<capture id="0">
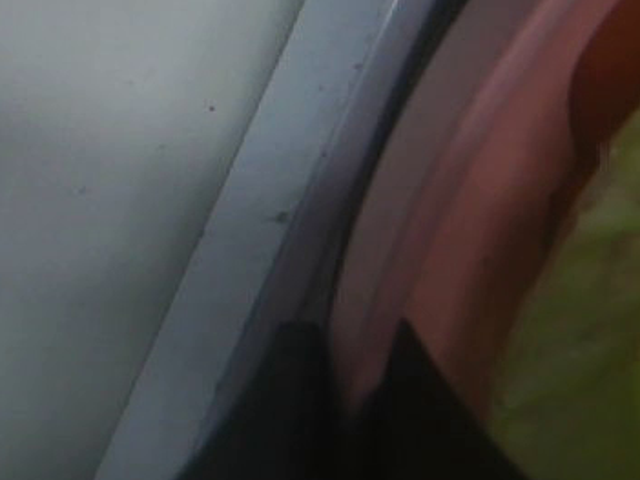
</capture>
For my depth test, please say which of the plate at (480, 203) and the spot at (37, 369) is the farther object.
spot at (37, 369)

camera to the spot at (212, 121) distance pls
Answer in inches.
7.3

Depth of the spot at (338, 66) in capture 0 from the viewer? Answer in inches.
5.8

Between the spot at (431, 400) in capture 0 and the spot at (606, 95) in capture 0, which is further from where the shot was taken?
spot at (606, 95) in capture 0

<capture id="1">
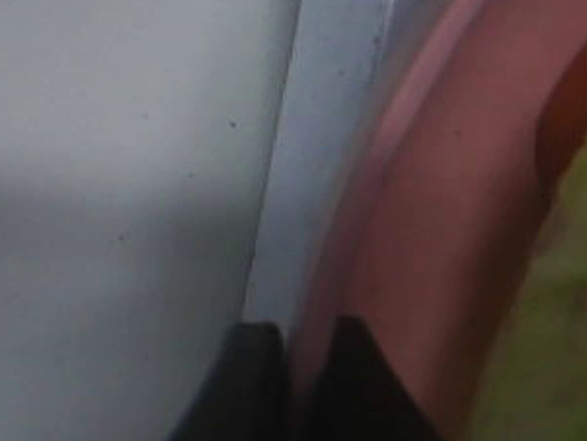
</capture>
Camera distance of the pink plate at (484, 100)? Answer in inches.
5.0

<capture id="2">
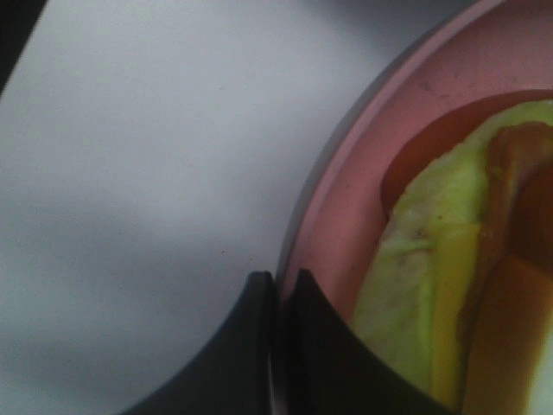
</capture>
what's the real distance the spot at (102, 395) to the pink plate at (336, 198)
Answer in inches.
7.3

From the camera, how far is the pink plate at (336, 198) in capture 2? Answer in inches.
5.0

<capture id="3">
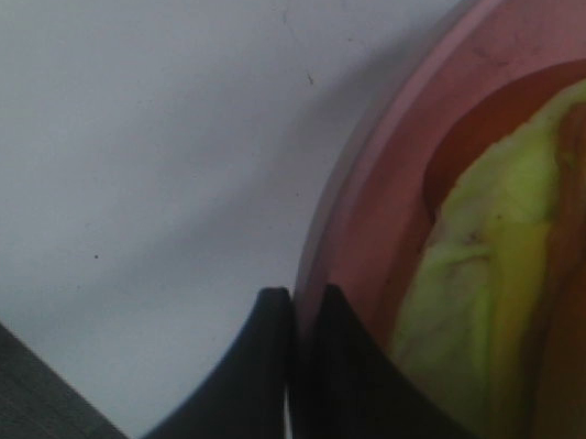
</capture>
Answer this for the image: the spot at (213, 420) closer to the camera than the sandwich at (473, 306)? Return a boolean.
True

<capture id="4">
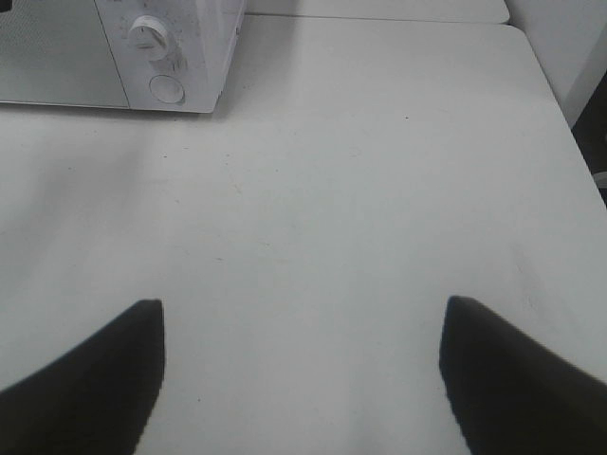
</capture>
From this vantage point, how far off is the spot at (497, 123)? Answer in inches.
21.5

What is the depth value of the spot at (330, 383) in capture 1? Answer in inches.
4.0

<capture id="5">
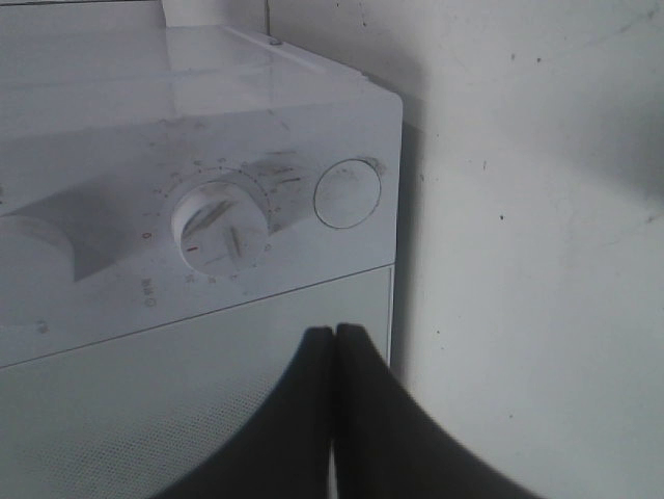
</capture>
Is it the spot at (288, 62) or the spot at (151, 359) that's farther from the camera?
spot at (288, 62)

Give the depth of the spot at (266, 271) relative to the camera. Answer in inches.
9.6

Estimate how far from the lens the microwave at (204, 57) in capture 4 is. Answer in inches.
18.5

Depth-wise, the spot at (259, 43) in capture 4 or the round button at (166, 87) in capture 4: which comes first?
round button at (166, 87) in capture 4

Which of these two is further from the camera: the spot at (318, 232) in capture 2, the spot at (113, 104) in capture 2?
spot at (113, 104) in capture 2

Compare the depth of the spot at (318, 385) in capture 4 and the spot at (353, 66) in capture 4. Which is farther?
spot at (353, 66) in capture 4

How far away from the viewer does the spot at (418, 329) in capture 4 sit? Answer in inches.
15.0

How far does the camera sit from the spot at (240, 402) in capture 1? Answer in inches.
3.8

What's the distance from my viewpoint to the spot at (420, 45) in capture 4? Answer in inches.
25.6

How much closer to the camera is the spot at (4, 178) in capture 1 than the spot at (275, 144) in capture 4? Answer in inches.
13.8

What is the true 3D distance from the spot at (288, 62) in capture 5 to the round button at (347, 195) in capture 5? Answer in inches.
4.2

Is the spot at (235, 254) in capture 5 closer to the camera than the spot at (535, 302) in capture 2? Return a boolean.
False

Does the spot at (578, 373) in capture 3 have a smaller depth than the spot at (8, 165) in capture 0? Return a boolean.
True

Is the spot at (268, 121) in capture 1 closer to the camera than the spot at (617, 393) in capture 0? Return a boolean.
False

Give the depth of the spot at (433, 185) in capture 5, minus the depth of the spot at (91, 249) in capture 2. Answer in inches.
1.7

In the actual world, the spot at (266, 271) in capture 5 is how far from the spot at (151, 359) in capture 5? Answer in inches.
2.6

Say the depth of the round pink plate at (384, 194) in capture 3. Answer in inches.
5.0

